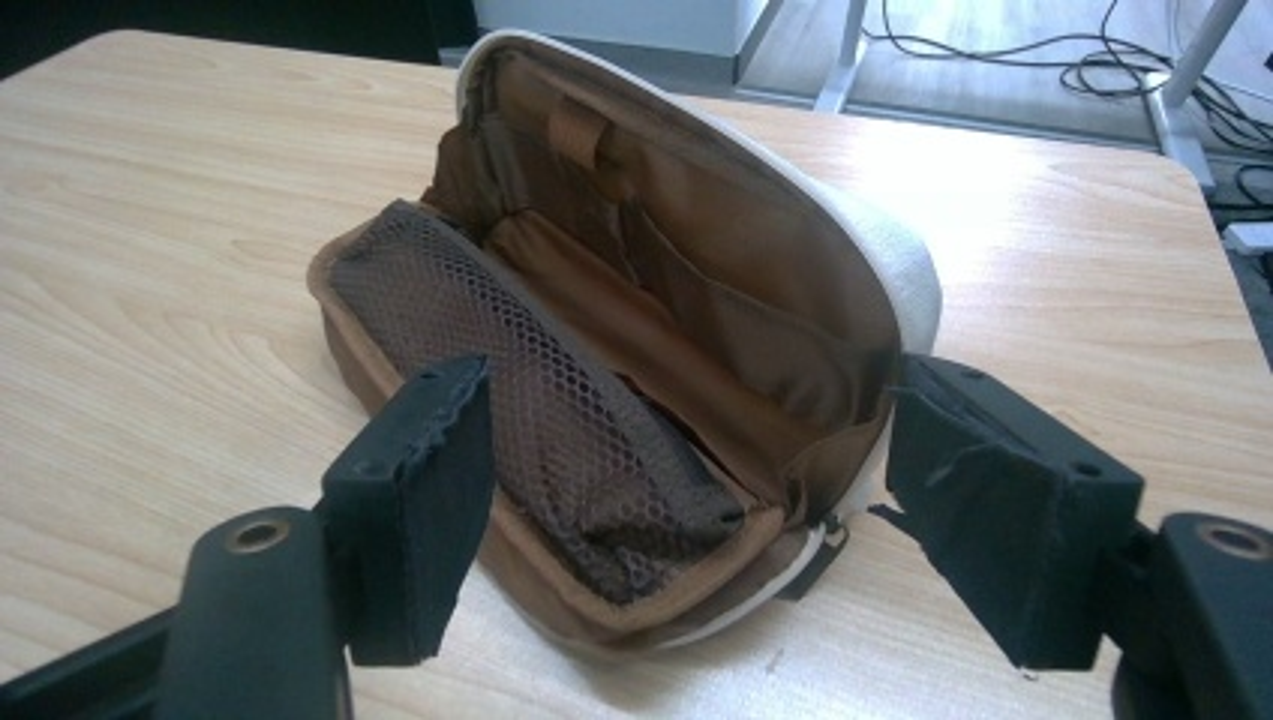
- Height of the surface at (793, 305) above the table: 6.8 cm
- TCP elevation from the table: 11.9 cm
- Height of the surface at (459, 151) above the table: 5.7 cm
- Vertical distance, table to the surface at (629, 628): 3.7 cm
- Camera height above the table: 20.8 cm
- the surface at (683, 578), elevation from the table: 4.1 cm
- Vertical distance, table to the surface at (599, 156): 8.5 cm
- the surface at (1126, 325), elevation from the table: 0.0 cm
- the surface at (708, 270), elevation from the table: 6.3 cm
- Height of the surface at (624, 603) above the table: 3.9 cm
